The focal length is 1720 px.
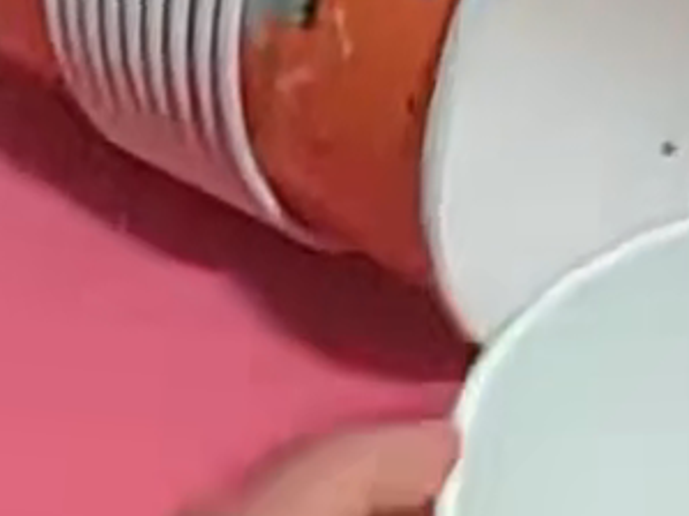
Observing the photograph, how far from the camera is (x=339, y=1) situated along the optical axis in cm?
40.2

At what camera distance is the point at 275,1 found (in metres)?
0.413

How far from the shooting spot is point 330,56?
0.406 meters

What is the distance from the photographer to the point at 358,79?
0.402 metres

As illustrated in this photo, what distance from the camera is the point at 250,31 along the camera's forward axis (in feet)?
1.377

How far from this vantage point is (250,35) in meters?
0.420
